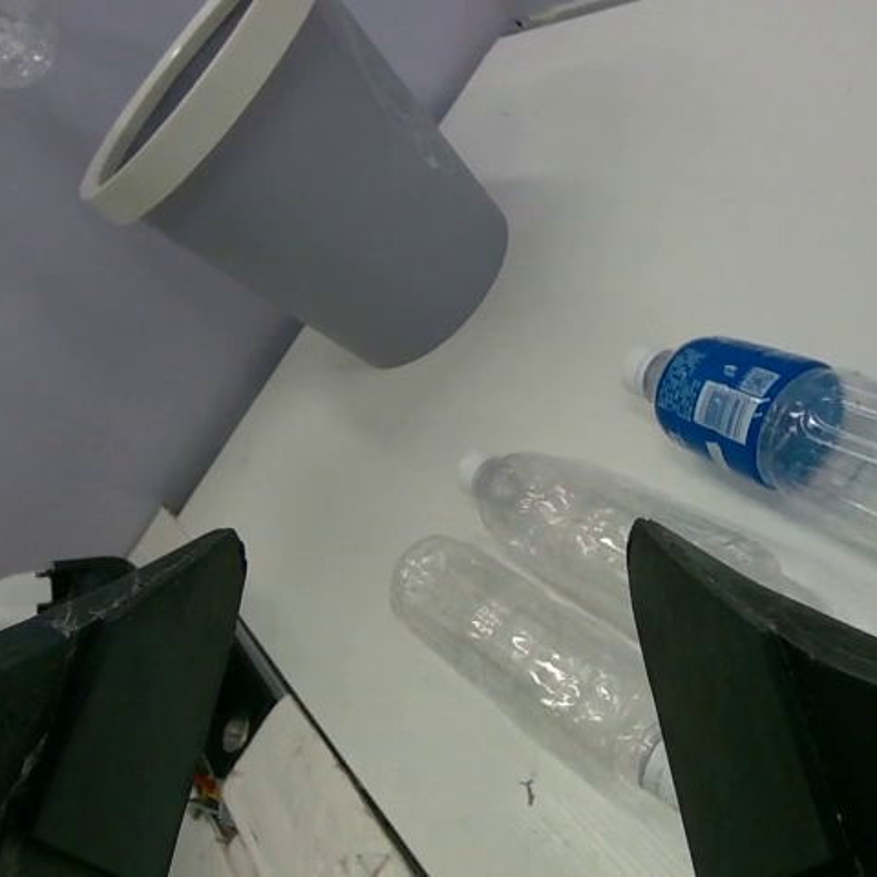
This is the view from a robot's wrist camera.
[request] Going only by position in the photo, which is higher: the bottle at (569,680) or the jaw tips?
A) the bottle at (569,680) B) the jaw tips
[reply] B
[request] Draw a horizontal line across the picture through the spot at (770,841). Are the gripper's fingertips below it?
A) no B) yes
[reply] A
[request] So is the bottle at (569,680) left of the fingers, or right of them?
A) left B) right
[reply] B
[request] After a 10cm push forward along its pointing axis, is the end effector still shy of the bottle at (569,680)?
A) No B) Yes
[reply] A
